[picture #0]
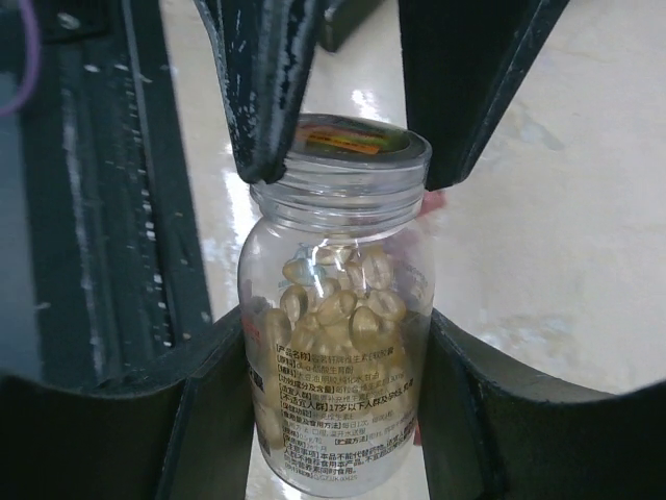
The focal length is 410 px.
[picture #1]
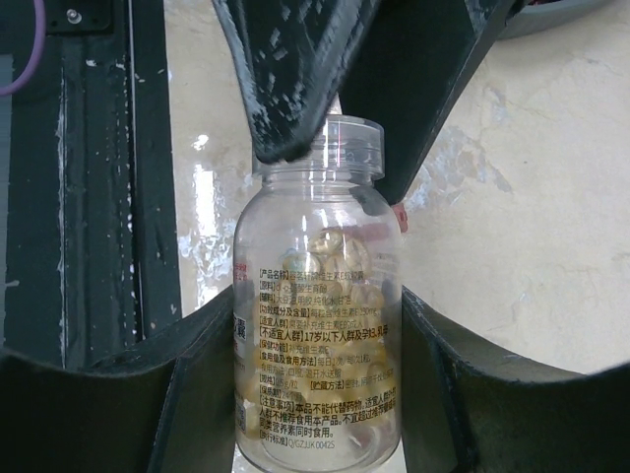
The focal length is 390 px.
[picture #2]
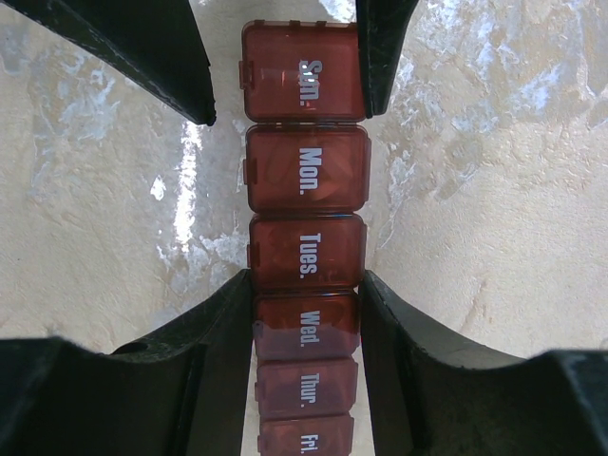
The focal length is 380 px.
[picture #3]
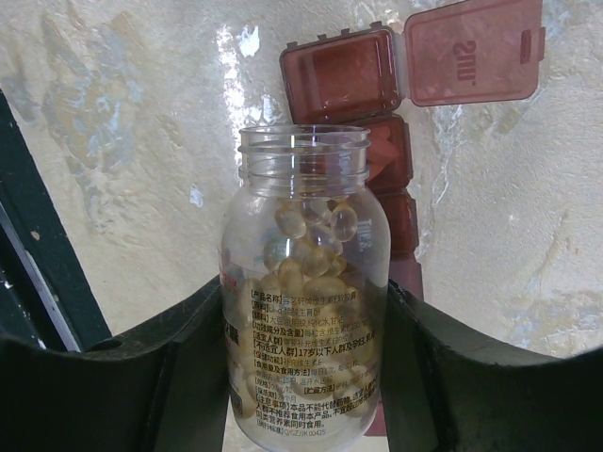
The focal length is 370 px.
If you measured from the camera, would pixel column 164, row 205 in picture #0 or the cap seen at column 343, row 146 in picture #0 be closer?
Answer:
cap seen at column 343, row 146 in picture #0
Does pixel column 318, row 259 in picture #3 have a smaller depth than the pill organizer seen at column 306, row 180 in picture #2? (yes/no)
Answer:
Yes
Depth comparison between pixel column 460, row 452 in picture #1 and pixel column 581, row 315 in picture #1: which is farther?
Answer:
pixel column 581, row 315 in picture #1
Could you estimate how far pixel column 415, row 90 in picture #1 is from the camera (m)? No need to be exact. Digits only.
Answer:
0.13
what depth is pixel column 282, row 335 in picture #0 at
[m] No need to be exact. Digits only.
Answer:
0.09
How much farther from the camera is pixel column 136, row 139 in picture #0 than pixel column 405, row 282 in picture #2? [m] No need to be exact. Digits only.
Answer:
0.20
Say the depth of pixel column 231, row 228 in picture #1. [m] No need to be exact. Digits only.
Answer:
0.37
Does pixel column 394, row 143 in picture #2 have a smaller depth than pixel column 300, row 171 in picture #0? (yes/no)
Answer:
No
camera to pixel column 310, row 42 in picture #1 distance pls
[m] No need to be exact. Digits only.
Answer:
0.08
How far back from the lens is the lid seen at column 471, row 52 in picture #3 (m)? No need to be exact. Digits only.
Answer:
0.10
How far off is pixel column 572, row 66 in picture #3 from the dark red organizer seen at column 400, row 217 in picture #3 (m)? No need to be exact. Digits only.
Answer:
0.09
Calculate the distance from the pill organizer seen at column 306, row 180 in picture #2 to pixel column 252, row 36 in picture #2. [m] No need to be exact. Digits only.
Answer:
0.04
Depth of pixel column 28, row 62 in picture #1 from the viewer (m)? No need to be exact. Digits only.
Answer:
0.39
